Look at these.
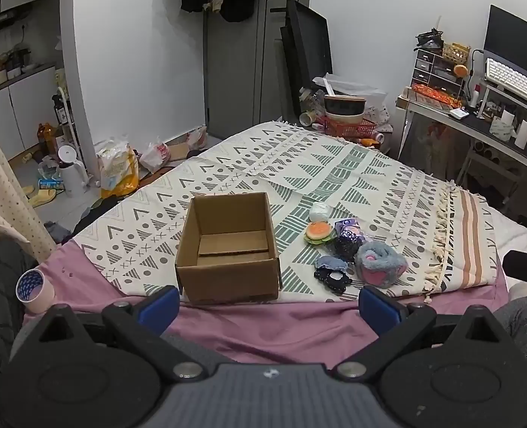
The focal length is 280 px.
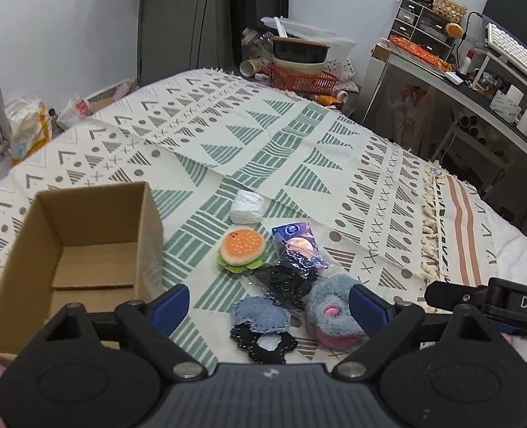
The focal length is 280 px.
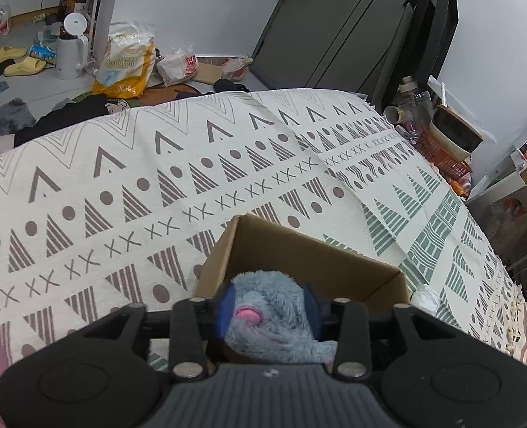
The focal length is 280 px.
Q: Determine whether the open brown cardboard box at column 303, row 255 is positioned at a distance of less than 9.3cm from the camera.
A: nope
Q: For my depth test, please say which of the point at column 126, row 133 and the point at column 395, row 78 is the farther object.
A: the point at column 395, row 78
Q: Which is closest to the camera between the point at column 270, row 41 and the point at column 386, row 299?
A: the point at column 386, row 299
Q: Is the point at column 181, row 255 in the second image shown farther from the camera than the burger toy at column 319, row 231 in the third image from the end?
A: nope
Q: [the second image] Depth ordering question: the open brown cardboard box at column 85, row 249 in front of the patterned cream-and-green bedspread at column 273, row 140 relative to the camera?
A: yep
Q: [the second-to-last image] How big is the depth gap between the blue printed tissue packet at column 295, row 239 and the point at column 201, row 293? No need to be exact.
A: 5cm
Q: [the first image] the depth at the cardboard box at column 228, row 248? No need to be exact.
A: 56cm
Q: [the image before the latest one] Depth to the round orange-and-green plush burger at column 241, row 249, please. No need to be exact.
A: 32cm
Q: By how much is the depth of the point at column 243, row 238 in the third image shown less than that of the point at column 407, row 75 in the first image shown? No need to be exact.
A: 86cm
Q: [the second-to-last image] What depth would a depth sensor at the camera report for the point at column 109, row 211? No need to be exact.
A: 29cm
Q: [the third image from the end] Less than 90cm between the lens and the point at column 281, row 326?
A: yep
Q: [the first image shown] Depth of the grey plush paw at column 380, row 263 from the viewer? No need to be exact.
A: 46cm
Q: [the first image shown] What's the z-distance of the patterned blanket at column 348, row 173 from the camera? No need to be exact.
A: 80cm
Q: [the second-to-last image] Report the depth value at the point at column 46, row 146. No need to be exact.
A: 44cm
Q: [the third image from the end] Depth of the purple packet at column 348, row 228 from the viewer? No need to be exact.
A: 58cm
